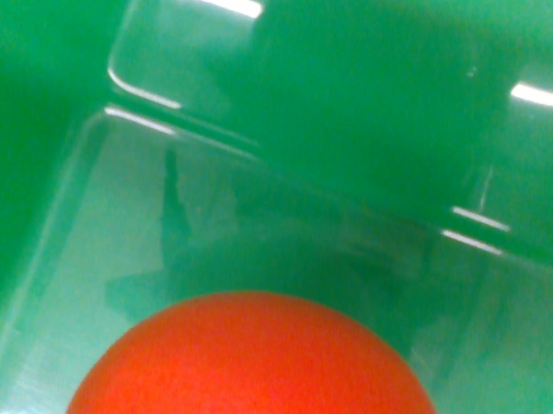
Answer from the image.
Estimate how far from the lens pixel (476, 143) is. In metres, please. Round it. Reply in plain English. -> Pixel (476, 143) lies at roughly 0.20 meters from the camera.
Pixel (422, 198) is how far from pixel (211, 314), in metres? Round it. Reply in plain English. -> Pixel (211, 314) and pixel (422, 198) sit about 0.08 meters from each other.
What depth would a depth sensor at the camera report for pixel (359, 10), in metres? Round it. Reply in plain English. -> The range from the camera to pixel (359, 10) is 0.20 meters.
Estimate, in the real 3D scene, the distance from pixel (445, 82) to pixel (476, 143). In metres, please. Round it. Reply in plain English. -> The segment joining pixel (445, 82) and pixel (476, 143) has a length of 0.02 meters.
What distance separates pixel (211, 314) from the camera, in metres? Round it. Reply in plain English. -> The range from the camera to pixel (211, 314) is 0.14 meters.
Estimate the camera's range to pixel (414, 307). In metres, please. Round it. Reply in plain English. -> The depth of pixel (414, 307) is 0.20 meters.
How far away does pixel (445, 82) sit from the point where this was shot, in metres? Round it. Reply in plain English. -> The camera is separated from pixel (445, 82) by 0.20 meters.
